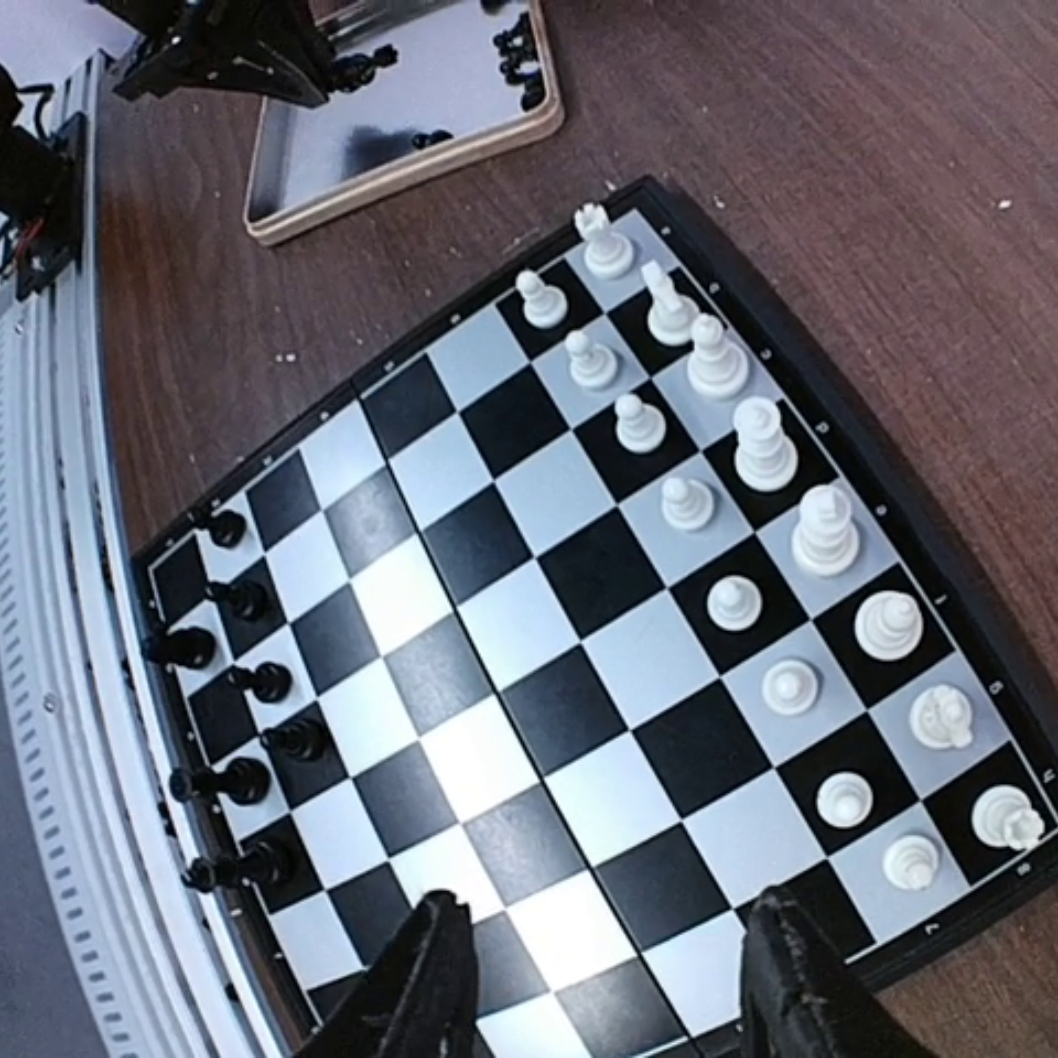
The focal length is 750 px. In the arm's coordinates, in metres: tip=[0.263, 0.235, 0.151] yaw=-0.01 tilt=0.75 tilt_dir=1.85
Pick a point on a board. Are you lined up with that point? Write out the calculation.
Board: pixel (560, 750)
Going straight down, the gripper lands at: (715, 827)
Error right in the image ≈ -0.047 m
Error up in the image ≈ 0.025 m
Image right, in the arm's axes = (cos(yaw), sin(yaw)) = (cos(-0.01), sin(-0.01)) = (1.000, -0.010)
Image up, in the arm's axes = (-sin(yaw), cos(yaw)) = (0.010, 1.000)
Move = error right × image right + error up × image up = -0.047 × (1.000, -0.010) + 0.025 × (0.010, 1.000) = (-0.047, 0.025) m
Goal = tip + move = (0.263, 0.235) + (-0.047, 0.025) = (0.216, 0.260) m
Distance to move = √((-0.047)² + 0.025²) = 0.053 m
Lined up (within 0.02 m)? 0.053 ≥ 0.02, so no
